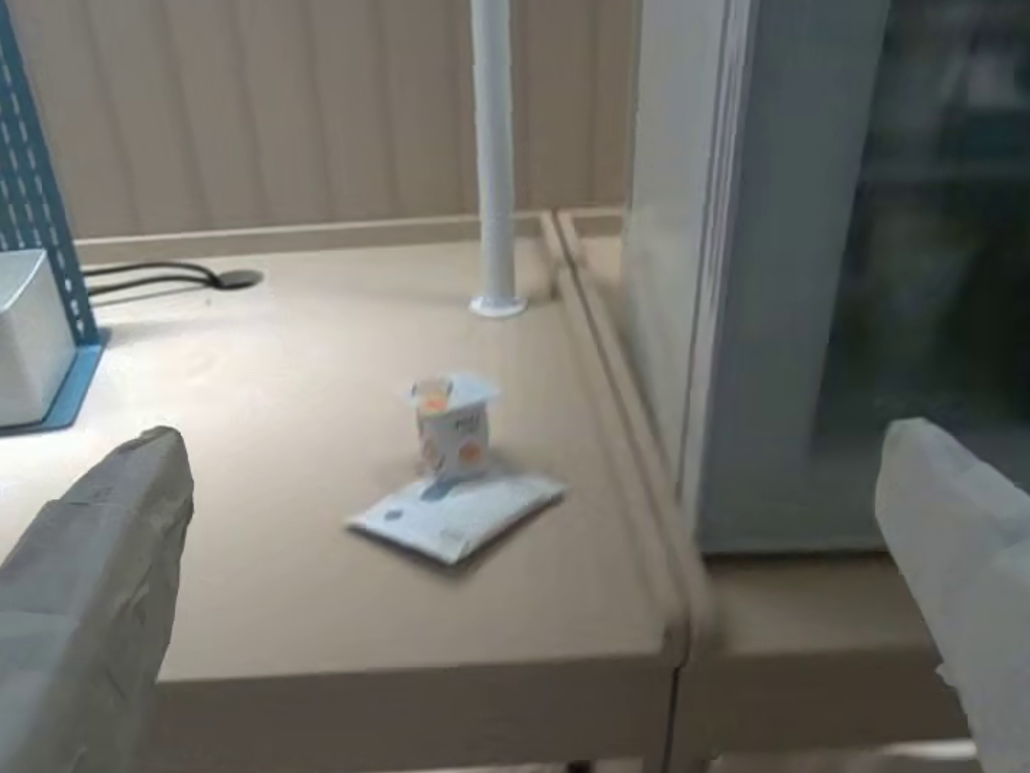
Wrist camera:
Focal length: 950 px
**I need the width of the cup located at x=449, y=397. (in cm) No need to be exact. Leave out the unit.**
5

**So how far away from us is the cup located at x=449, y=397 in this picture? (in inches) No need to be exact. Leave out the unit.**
26

